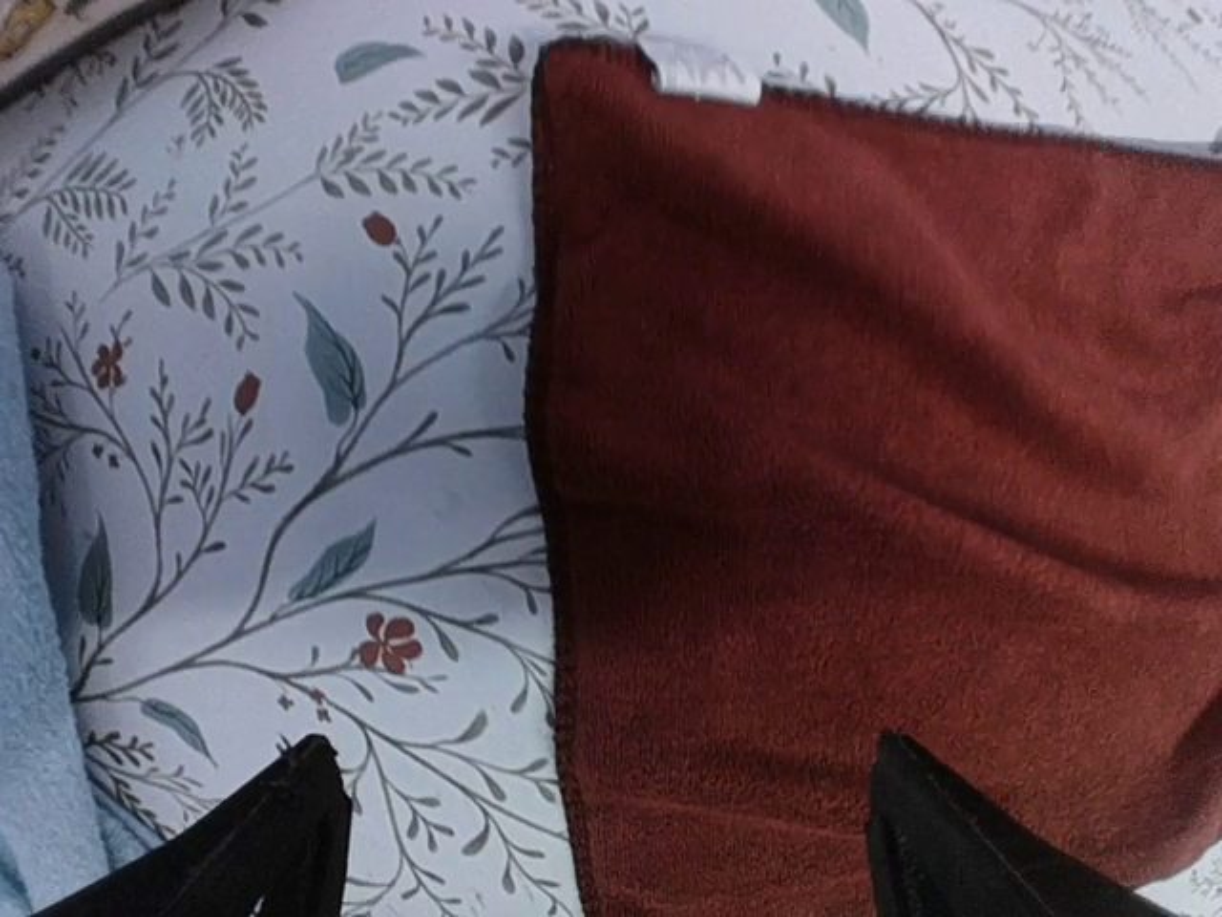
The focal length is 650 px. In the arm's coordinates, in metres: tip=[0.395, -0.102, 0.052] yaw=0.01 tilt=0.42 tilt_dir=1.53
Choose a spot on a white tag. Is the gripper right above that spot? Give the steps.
White tag: at (697, 71)
Spot straight below the gripper: (602, 671)
Gap right in the image ≈ 0.023 m
Gap up in the image ≈ 0.143 m
Image right, in the arm's axes = (cos(yaw), sin(yaw)) = (cos(0.01), sin(0.01)) = (1.000, 0.010)
Image up, in the arm's axes = (-sin(yaw), cos(yaw)) = (-0.010, 1.000)
Move = gap right × image right + gap up × image up = 0.023 × (1.000, 0.010) + 0.143 × (-0.010, 1.000) = (0.022, 0.143) m
Target = tip + move = (0.395, -0.102) + (0.022, 0.143) = (0.417, 0.041) m
Length of the move = √(0.022² + 0.143²) = 0.145 m
Lined up (within 0.02 m)? 0.145 ≥ 0.02, so no
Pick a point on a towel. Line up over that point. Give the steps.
Towel: at (875, 381)
Spot straight below the gripper: (602, 671)
Gap right in the image ≈ 0.062 m
Gap up in the image ≈ 0.066 m
Image right, in the arm's axes = (cos(yaw), sin(yaw)) = (cos(0.01), sin(0.01)) = (1.000, 0.010)
Image up, in the arm's axes = (-sin(yaw), cos(yaw)) = (-0.010, 1.000)
Move = gap right × image right + gap up × image up = 0.062 × (1.000, 0.010) + 0.066 × (-0.010, 1.000) = (0.061, 0.067) m
Target = tip + move = (0.395, -0.102) + (0.061, 0.067) = (0.456, -0.035) m
Length of the move = √(0.061² + 0.067²) = 0.091 m
Lined up already (within 0.02 m)? 0.091 ≥ 0.02, so no
